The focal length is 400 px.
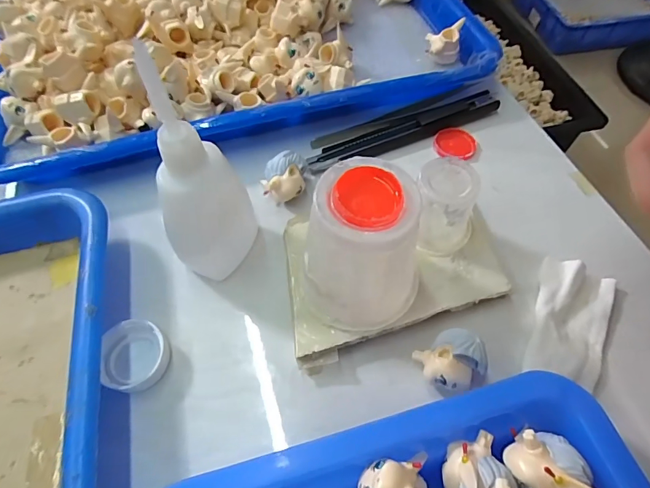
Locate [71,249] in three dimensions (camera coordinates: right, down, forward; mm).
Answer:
(-134, 3, 212)

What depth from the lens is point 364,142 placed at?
250 mm

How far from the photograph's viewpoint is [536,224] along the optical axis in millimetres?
226

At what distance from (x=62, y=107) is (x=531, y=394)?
26.9 cm

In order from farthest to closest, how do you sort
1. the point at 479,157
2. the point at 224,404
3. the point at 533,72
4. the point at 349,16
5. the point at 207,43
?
the point at 533,72
the point at 349,16
the point at 207,43
the point at 479,157
the point at 224,404

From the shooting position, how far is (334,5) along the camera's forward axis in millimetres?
302

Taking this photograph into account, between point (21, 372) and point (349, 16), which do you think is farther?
point (349, 16)

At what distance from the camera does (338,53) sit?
0.27 meters

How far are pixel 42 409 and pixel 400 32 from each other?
1.085 feet

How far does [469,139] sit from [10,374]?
276mm

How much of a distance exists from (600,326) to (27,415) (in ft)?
0.85

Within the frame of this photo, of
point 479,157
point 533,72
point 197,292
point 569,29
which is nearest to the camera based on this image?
point 197,292

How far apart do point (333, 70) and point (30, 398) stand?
0.24m

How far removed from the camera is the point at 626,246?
0.714 feet

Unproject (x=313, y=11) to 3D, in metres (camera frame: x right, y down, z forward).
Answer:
(-0.008, -0.164, 0.284)

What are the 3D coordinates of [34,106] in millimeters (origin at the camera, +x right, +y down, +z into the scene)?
(-176, -83, 244)

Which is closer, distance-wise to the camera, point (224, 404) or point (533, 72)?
point (224, 404)

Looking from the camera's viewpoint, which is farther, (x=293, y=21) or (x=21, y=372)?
(x=293, y=21)

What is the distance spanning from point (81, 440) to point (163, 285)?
0.261 feet

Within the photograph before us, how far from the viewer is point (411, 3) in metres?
0.33

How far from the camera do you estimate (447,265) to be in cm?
20.1

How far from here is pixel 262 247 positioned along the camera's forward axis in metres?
0.22

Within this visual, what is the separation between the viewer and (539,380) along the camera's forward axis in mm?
154
